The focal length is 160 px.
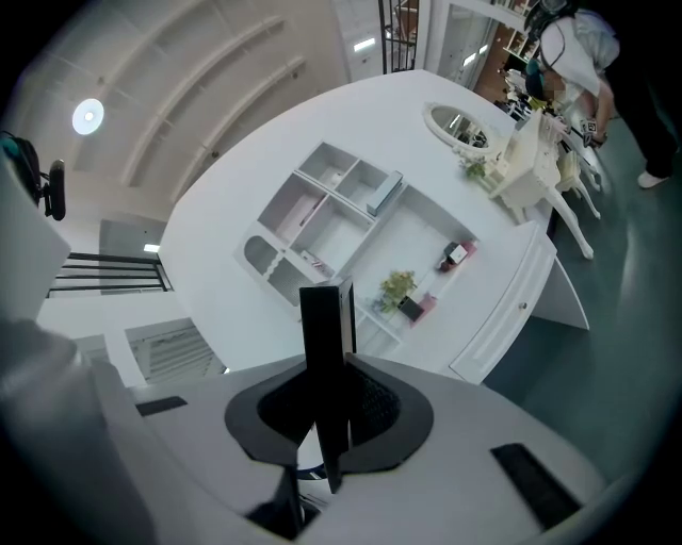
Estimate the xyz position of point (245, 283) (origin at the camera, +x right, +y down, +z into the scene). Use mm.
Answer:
(-805, 86, 1271)

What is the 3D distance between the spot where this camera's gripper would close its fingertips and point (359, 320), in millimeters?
762

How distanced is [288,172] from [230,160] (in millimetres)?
931

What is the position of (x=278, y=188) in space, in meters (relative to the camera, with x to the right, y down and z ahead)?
(-0.393, -0.550, 0.937)

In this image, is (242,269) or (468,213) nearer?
(468,213)

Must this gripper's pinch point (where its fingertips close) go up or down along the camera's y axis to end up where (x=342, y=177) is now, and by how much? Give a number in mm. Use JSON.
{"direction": "up", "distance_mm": 617}

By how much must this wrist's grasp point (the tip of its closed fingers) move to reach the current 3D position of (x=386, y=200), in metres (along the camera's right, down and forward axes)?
(0.248, -0.430, 0.663)

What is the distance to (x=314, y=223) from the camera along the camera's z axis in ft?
3.166

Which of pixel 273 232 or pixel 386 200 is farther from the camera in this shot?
pixel 273 232

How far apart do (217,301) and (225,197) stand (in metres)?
1.067

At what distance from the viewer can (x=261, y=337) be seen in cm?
123.1

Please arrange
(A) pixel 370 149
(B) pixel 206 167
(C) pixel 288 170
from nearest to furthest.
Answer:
(A) pixel 370 149 → (C) pixel 288 170 → (B) pixel 206 167

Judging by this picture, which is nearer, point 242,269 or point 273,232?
point 273,232

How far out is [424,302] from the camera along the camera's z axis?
88.5 centimetres

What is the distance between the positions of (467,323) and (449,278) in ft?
0.858

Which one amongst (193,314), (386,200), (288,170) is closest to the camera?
(386,200)

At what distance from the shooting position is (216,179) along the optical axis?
56.58 inches

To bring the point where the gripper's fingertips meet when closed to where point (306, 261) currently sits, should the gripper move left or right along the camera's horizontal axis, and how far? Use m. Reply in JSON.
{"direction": "left", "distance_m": 0.182}

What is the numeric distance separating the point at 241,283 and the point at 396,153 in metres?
1.664

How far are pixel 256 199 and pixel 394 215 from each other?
3.865ft

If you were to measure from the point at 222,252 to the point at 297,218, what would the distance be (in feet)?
2.815

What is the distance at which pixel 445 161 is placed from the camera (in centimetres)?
95.1

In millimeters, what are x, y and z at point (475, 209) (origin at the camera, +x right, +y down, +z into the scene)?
(972, -461, 901)

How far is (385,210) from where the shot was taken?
807 millimetres

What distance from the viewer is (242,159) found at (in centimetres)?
135.9

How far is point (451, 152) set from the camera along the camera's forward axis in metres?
0.940

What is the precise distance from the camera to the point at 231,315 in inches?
51.32
